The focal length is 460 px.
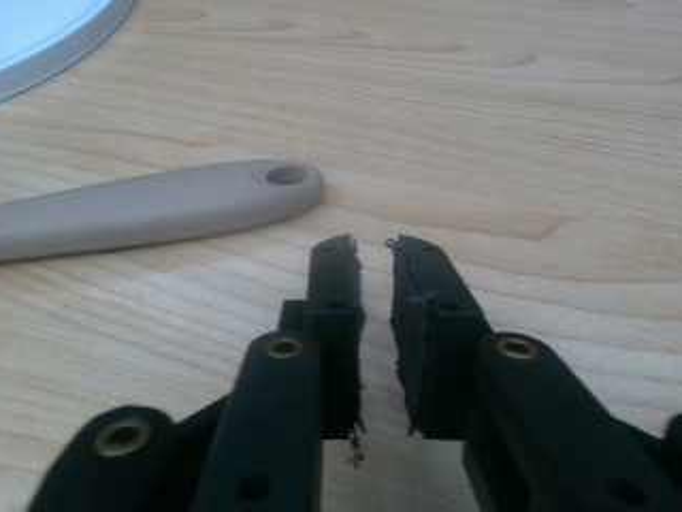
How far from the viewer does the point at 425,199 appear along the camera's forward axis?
0.164m

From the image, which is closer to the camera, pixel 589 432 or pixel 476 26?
pixel 589 432

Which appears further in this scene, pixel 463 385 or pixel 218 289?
pixel 218 289

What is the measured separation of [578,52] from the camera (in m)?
0.217

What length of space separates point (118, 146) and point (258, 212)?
7.6 centimetres

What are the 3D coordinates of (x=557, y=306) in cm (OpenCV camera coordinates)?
(6.4, 1.5, 13.9)

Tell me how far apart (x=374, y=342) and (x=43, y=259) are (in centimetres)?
11.2

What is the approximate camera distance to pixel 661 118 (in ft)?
0.621

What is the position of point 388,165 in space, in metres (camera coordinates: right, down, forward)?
(0.018, -0.034, 0.174)

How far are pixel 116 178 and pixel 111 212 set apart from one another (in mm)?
34

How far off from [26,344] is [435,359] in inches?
4.75

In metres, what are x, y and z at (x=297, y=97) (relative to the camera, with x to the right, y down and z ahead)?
(-0.019, -0.069, 0.199)

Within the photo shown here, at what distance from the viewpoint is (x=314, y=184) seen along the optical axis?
15.8cm

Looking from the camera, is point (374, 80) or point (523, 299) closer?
point (523, 299)

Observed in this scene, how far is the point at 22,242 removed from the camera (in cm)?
14.2

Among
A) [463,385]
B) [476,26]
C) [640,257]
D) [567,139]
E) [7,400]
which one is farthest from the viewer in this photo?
[476,26]

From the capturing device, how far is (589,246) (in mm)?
152

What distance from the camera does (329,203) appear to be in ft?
0.536

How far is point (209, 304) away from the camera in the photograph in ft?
0.459

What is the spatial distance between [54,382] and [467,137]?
0.163 meters

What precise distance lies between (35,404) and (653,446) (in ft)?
0.452

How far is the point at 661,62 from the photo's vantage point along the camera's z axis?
21.1cm

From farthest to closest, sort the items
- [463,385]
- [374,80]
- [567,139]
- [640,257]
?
[374,80] > [567,139] > [640,257] > [463,385]
